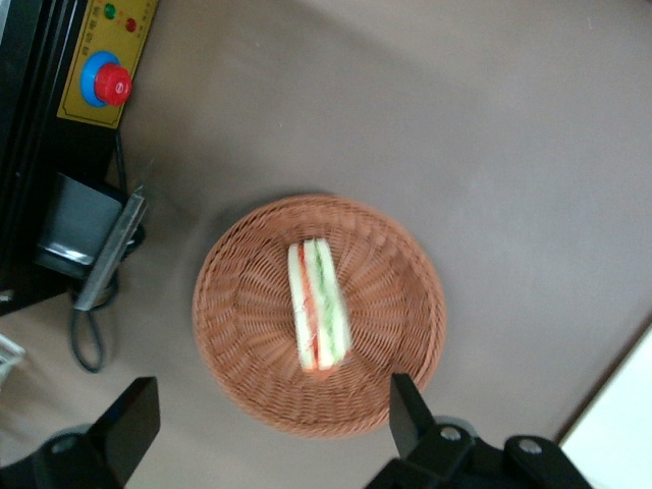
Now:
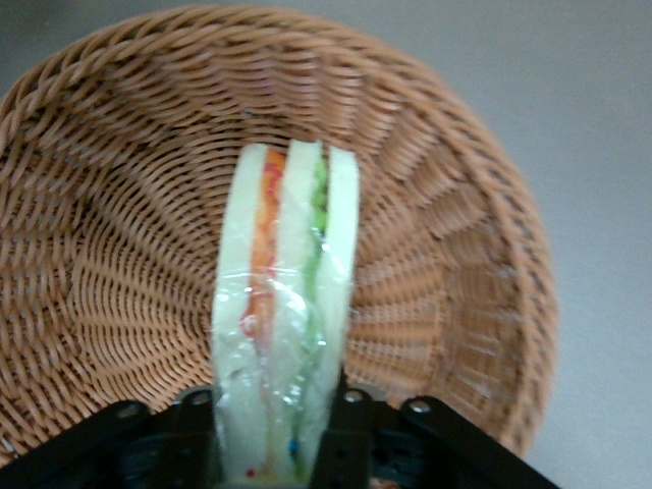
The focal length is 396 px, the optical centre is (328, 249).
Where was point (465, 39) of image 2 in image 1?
[357, 164]
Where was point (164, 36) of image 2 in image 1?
[249, 224]
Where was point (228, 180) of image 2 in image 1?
[286, 260]
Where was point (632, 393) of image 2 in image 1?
[502, 281]
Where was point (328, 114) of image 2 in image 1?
[315, 221]
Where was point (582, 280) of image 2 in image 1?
[454, 240]
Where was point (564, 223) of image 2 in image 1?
[434, 219]
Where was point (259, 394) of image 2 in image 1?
[326, 326]
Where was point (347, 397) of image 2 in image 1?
on the gripper
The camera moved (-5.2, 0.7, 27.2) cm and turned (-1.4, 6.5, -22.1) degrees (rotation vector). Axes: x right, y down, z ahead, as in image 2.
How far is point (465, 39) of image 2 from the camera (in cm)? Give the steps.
Same point in image 1: (357, 164)
Lens distortion: small
With the camera's turn undone = (357, 164) rotated by (1.4, -6.5, 22.1) degrees = (345, 163)
Shift in y = 163 - 39 = 124 px
Pixels from centre = 163 - 249 = -86 px
Depth = (focal length * move down - pixels from centre * move ahead) / shift = (396 * 0.7 - (-86) * 27.2) / 124 = (277.2 - (-2339.2)) / 124 = 2616.4 / 124 = 21.1 cm
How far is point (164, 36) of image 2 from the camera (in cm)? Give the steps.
Same point in image 1: (249, 224)
Lens distortion: small
With the camera's turn undone = (249, 224) rotated by (1.4, -6.5, 22.1) degrees = (220, 176)
Shift in y = 176 - 36 = 140 px
Pixels from centre = 176 - 249 = -73 px
Depth = (focal length * move down - pixels from centre * move ahead) / shift = (396 * 0.7 - (-73) * 27.2) / 140 = (277.2 - (-1985.6)) / 140 = 2262.8 / 140 = 16.2 cm
